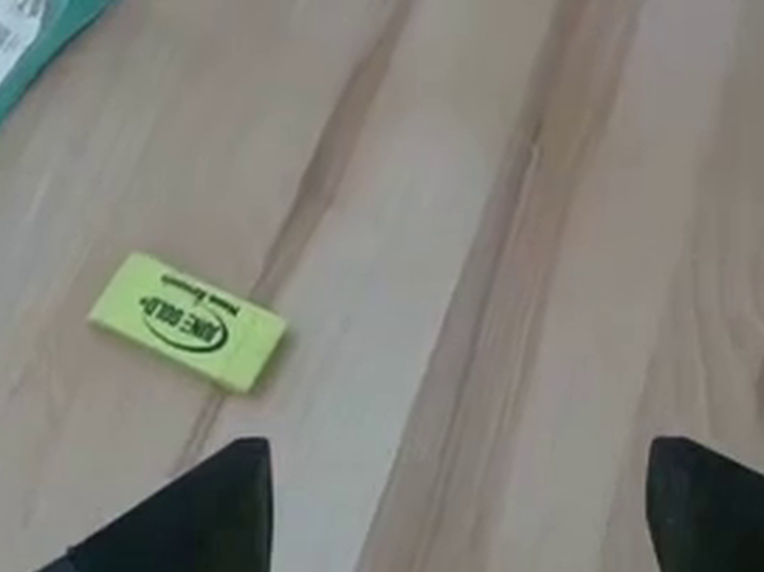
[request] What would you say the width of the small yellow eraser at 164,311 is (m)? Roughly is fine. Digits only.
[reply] 0.02
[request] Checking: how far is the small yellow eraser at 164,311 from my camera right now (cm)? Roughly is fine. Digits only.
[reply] 22
